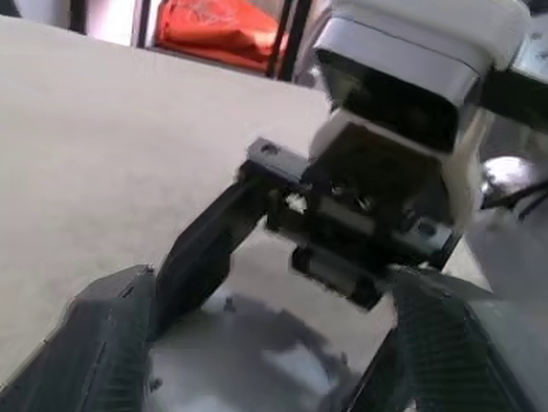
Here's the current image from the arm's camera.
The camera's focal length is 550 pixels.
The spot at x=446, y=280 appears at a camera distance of 0.096 metres.
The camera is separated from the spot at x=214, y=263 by 0.187 metres.
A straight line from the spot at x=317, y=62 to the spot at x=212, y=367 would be 0.098 metres long.
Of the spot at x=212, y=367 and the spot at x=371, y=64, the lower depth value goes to the spot at x=371, y=64.
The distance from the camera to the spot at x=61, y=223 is 0.262 metres.
